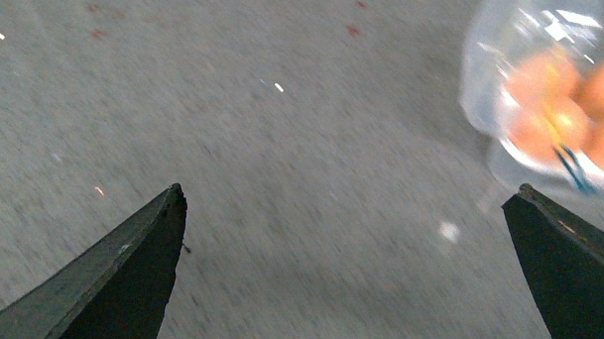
1. After a 2.9 inches push forward along its pointing axis, is the end effector still shy of the egg near (601,97)? True or false?
true
2. Give the lateral move that would center the gripper on the egg near (601,97). Use inches. Tell me briefly.
Something like 7.1 inches to the right.
